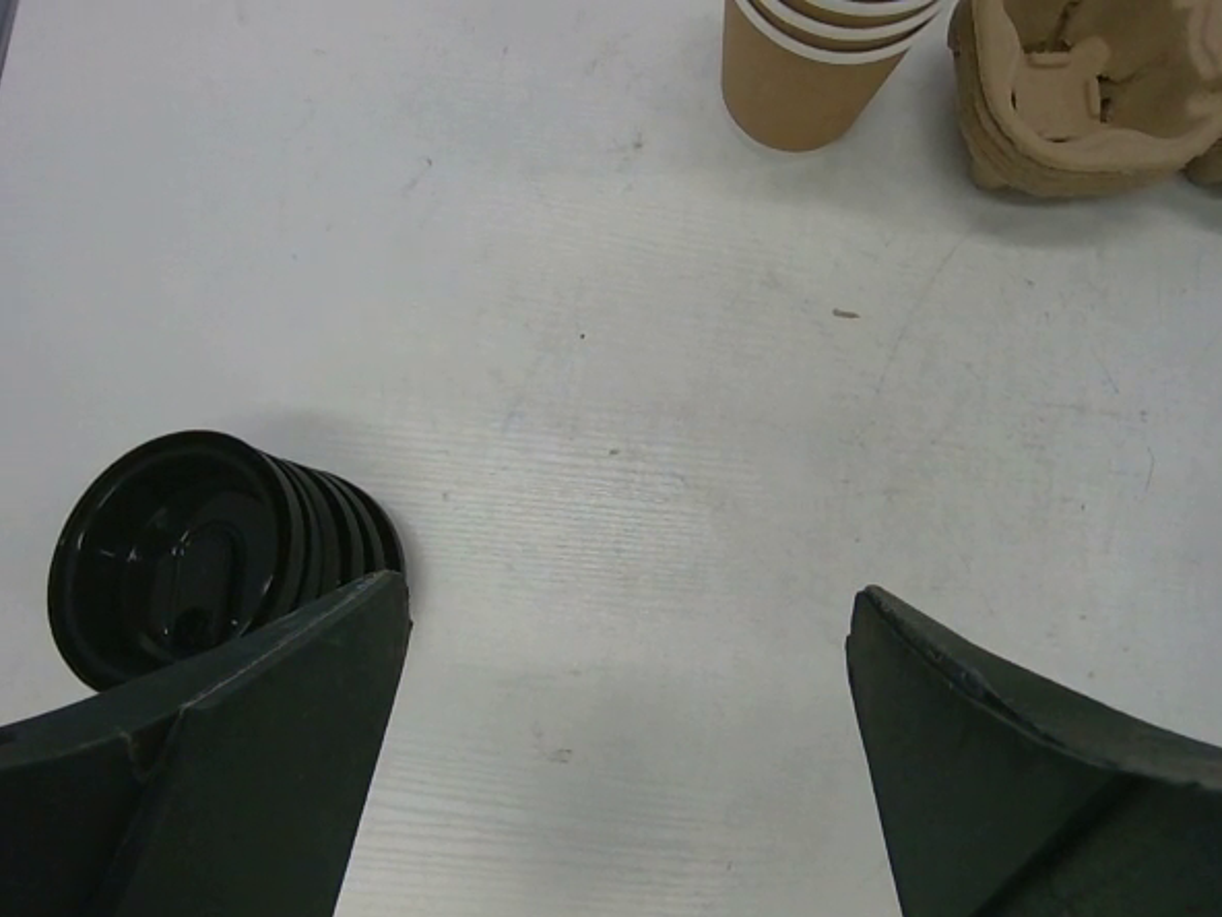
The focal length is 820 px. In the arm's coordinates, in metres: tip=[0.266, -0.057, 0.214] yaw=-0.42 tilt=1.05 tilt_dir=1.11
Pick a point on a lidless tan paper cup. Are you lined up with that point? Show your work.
Lidless tan paper cup: at (795, 93)
Where the gripper would land if lowered vertically: (610, 621)
Offset right in the image ≈ 0.068 m
Offset up in the image ≈ 0.206 m
Image right, in the arm's axes = (cos(yaw), sin(yaw)) = (cos(-0.42), sin(-0.42)) = (0.913, -0.408)
Image up, in the arm's axes = (-sin(yaw), cos(yaw)) = (0.408, 0.913)
Move = offset right × image right + offset up × image up = 0.068 × (0.913, -0.408) + 0.206 × (0.408, 0.913) = (0.146, 0.160) m
New position = tip + move = (0.266, -0.057) + (0.146, 0.160) = (0.412, 0.103) m
Length of the move = √(0.146² + 0.160²) = 0.217 m
Lined up (within 0.02 m)? 0.217 ≥ 0.02, so no
